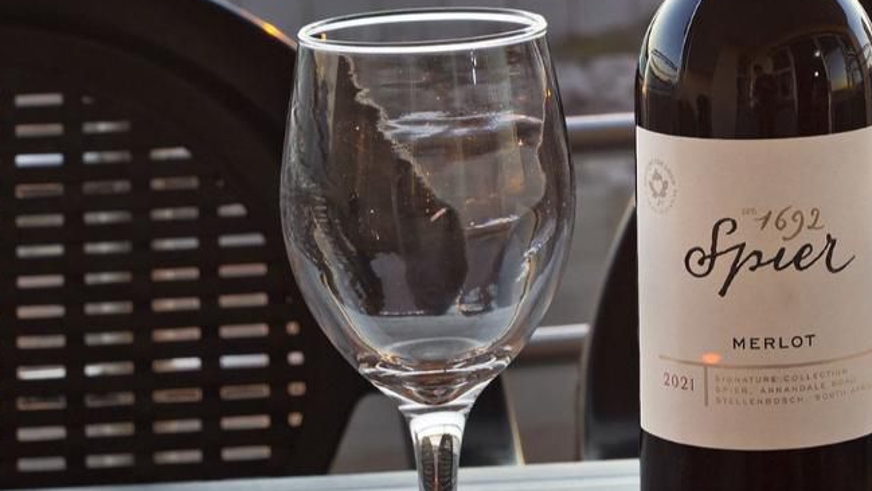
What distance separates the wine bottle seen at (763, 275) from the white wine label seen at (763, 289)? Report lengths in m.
0.004 m

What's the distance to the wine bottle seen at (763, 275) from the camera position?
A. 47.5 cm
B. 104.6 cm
B

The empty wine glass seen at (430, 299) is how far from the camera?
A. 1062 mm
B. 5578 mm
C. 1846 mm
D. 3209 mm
A

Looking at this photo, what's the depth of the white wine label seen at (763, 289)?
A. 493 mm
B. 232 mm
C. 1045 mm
C

